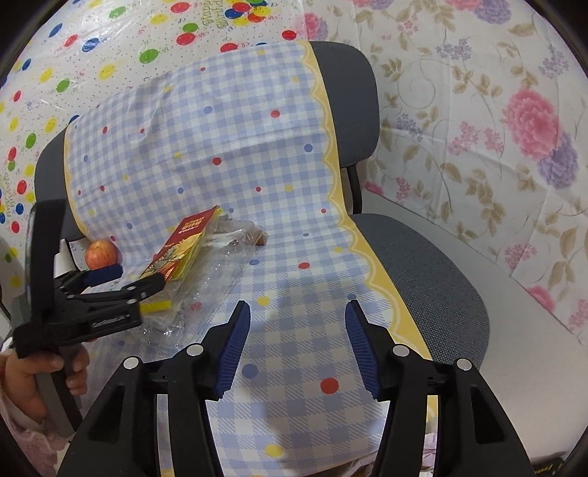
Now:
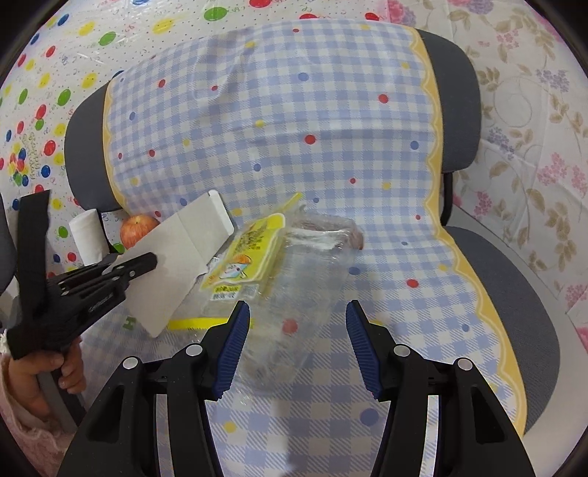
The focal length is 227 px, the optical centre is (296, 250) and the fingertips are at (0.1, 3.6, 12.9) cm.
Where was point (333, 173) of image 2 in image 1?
[241, 185]
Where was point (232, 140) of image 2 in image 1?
[159, 171]
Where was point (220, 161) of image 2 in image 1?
[152, 190]
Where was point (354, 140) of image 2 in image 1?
[253, 155]
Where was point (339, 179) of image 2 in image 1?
[247, 190]
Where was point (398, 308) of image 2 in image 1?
[286, 285]
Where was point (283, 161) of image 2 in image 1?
[199, 183]
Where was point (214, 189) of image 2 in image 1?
[150, 212]
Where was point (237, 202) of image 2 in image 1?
[169, 221]
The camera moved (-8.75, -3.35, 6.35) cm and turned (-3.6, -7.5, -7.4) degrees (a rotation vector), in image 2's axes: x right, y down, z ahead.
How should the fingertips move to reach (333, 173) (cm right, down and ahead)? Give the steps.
Same point in image 1: (241, 185)
Lens distortion: too large to triangulate
Depth by eye: about 32.4 cm
Right of the camera: about 5.6 cm
Down from the camera: about -11.7 cm
From the fingertips = (right, down, depth) - fingertips = (5.6, -11.7, 32.4) - (0.1, 3.6, 12.9) = (5.5, -15.3, 19.5) cm
Would closing now pinch that exact spot? no
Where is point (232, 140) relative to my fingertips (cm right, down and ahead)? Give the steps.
Same point in image 1: (159, 171)
Lens distortion: too large to triangulate
Depth by eye: about 28.7 cm
Right of the camera: about -9.1 cm
Down from the camera: about -15.7 cm
From the fingertips = (right, down, depth) - fingertips = (-9.1, -15.7, 28.7) - (0.1, 3.6, 12.9) = (-9.2, -19.3, 15.8) cm
Would closing now pinch that exact spot? no
